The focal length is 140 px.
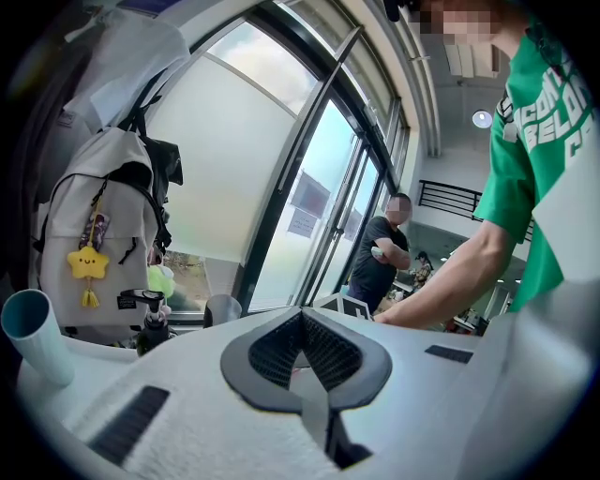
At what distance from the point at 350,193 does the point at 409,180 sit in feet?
6.92

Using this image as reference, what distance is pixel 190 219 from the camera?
0.73 m

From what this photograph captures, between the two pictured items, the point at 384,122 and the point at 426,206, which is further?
the point at 426,206

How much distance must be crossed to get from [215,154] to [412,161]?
3763mm

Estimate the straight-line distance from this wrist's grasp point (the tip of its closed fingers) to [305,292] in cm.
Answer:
163.3

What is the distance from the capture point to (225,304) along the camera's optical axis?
157 mm

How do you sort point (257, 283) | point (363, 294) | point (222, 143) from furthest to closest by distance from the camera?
point (257, 283) → point (363, 294) → point (222, 143)

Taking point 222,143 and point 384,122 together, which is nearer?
point 222,143

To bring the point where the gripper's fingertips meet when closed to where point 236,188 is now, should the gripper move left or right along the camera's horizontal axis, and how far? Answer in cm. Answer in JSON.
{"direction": "left", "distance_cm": 42.2}

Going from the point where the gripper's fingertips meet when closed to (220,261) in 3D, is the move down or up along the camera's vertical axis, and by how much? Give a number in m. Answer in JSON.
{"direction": "down", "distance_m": 0.123}

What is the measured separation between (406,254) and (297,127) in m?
1.28

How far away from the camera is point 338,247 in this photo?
70.79 inches

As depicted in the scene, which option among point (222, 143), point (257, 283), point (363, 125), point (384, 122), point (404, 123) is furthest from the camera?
point (404, 123)

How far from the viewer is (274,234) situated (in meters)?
1.14

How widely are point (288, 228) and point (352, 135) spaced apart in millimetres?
1331

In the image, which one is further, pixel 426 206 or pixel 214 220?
pixel 426 206

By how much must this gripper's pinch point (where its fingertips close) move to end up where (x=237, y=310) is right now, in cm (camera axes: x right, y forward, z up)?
(-8.6, 4.9, -3.9)

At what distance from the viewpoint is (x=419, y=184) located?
3267mm

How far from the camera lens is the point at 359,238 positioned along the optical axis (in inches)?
80.96

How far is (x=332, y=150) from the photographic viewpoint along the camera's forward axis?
125.9 centimetres

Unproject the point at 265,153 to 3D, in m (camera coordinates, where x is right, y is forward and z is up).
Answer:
(-0.241, 0.897, 0.595)

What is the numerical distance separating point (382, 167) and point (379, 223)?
1.57m

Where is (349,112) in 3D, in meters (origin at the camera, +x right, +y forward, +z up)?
(0.543, 1.211, 1.390)

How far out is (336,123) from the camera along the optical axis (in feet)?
3.89

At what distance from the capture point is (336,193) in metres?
1.48

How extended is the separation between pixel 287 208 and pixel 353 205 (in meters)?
0.96

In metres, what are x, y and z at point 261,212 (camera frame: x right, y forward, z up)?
(-0.286, 1.011, 0.187)
